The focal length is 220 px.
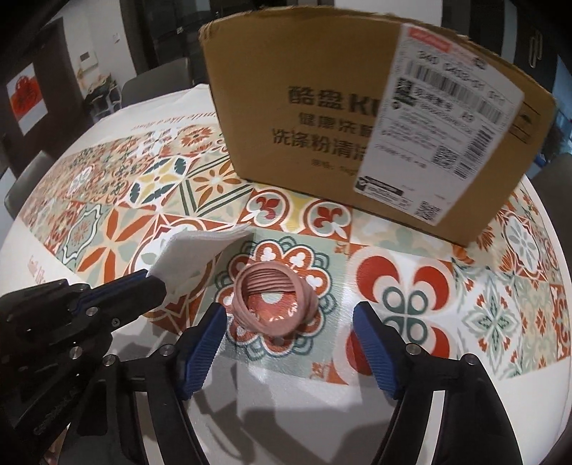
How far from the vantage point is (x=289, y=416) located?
0.10 m

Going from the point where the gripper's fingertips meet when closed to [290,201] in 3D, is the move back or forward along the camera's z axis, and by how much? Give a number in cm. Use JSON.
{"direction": "forward", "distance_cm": 5.2}

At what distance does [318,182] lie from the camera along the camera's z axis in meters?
0.17

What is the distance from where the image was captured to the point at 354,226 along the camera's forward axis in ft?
0.54

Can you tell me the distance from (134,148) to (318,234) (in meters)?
0.36

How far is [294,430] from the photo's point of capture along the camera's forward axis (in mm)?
91

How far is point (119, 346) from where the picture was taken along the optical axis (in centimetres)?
11.7

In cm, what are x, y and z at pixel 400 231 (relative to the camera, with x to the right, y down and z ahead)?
(8.8, -1.2, 16.0)

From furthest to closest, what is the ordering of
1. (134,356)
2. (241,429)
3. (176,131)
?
(176,131) > (134,356) > (241,429)

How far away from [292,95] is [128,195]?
0.22 m

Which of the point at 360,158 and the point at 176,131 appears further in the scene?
the point at 176,131

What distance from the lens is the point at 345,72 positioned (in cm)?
8.6

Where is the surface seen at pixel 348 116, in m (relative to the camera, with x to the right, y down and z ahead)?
(0.034, -0.076, 0.109)

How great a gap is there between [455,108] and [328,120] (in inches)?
3.01

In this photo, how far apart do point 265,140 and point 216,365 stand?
0.16m

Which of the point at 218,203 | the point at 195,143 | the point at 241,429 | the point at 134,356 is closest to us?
the point at 241,429

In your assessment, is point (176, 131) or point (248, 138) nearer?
point (248, 138)

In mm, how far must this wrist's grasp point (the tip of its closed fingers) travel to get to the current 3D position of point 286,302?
7

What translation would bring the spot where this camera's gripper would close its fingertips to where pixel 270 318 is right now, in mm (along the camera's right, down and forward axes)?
(-12, 7, 1)

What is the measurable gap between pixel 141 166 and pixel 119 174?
4.9 centimetres

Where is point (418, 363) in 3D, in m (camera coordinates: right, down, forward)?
(0.047, 0.043, 0.062)

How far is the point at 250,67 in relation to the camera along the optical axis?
0.10 m

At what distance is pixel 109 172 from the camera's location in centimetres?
25.5

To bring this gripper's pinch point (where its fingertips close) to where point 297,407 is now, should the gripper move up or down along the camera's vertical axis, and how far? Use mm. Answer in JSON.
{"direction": "down", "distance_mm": 53}

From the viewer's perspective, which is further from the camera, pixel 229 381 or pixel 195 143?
pixel 195 143

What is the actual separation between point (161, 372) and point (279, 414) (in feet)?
0.24

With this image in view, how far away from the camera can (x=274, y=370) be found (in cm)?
11.2
